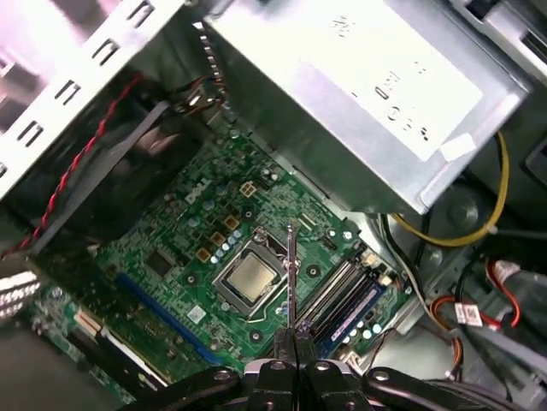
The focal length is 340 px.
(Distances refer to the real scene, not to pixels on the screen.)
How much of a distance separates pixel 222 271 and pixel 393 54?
0.208 metres

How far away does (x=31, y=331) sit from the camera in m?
0.287

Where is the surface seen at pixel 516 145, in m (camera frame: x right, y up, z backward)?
(0.158, 0.042, -0.216)

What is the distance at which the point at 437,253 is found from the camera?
1.021 ft

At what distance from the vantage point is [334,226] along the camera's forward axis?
0.977 ft

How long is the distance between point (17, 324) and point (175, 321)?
0.435ft

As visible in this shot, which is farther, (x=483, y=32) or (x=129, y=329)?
(x=129, y=329)

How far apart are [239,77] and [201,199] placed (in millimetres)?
130

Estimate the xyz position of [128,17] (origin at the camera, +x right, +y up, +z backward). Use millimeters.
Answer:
(-59, 78, -136)

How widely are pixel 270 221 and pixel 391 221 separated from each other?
11.1 centimetres

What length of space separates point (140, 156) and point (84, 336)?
196mm

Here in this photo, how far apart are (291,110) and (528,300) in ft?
0.803

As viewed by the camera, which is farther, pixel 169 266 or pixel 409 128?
pixel 169 266

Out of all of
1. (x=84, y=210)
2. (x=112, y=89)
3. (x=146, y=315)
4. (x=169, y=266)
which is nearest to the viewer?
(x=112, y=89)

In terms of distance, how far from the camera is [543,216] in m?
0.265

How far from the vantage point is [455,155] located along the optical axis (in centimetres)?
15.5

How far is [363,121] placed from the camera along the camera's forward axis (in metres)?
0.155

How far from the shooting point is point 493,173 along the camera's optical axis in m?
0.268

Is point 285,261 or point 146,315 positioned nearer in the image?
point 146,315

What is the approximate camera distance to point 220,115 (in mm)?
274

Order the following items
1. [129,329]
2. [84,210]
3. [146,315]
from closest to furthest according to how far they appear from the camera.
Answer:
[84,210] → [129,329] → [146,315]

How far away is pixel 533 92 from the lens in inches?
6.51

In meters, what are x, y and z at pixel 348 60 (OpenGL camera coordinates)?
(0.035, 0.068, -0.154)
